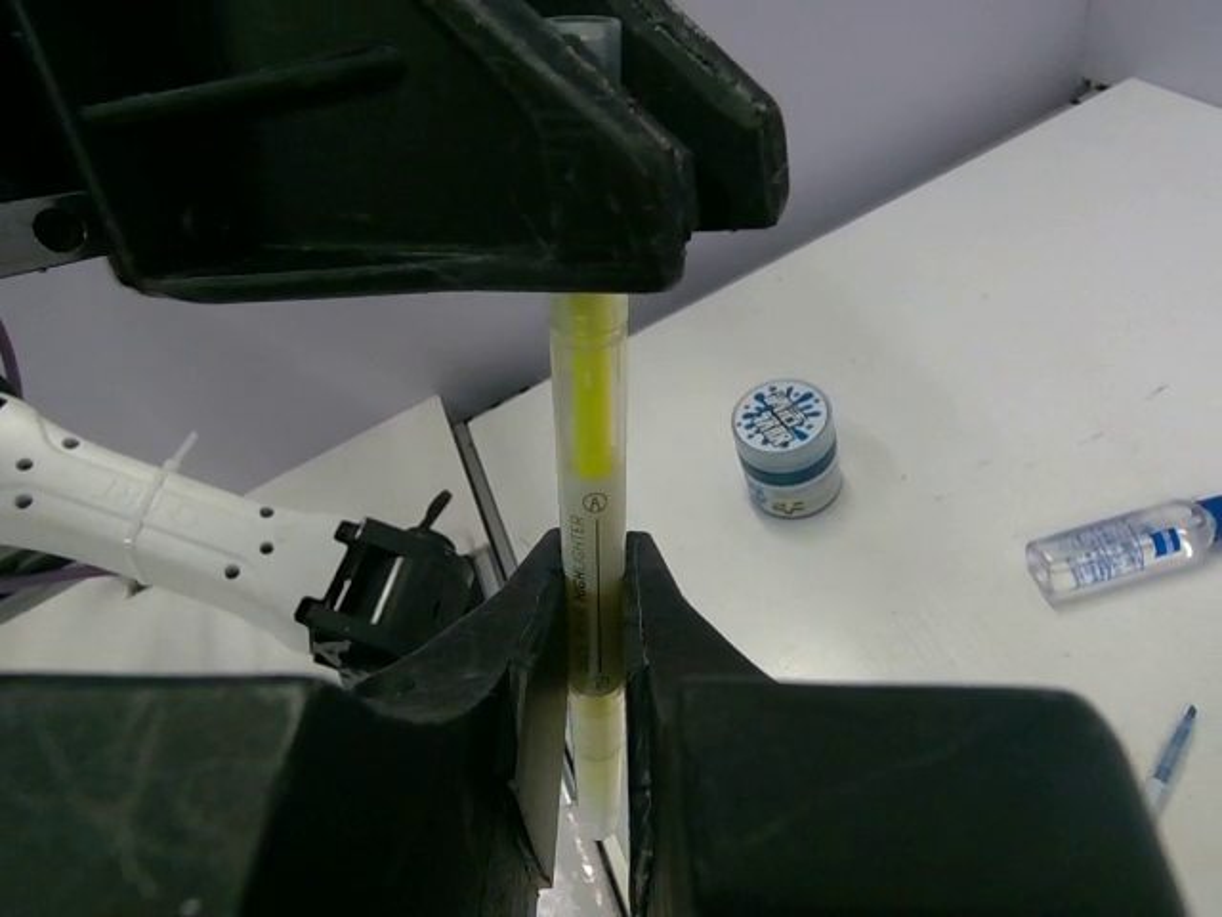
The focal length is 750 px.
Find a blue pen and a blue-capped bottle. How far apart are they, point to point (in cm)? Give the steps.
Blue pen: pixel (1173, 753), depth ≈ 35.4 cm
Blue-capped bottle: pixel (1138, 545), depth ≈ 39.6 cm
Difference in the image plane ≈ 9.5 cm
Depth difference = 39.6 − 35.4 = 4.2 cm
Distance = √(difference in the image plane² + depth difference²) = √(9.5² + 4.2²) = 10.4 cm
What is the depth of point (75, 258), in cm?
10.5
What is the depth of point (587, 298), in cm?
9.1
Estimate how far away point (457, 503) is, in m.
0.60
